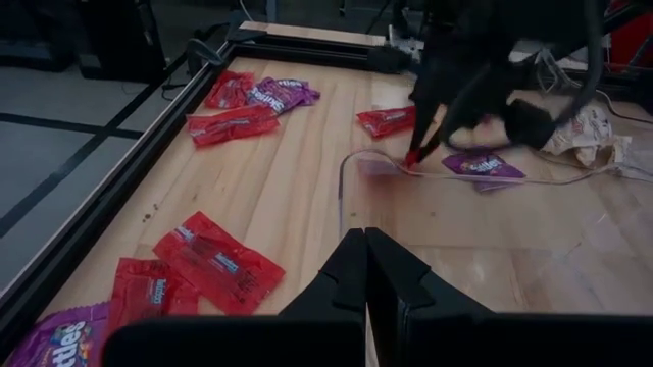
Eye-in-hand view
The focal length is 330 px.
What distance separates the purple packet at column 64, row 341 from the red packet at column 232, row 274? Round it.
It's about 12 centimetres.
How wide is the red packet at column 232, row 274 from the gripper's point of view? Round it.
I'd put it at 5 centimetres.
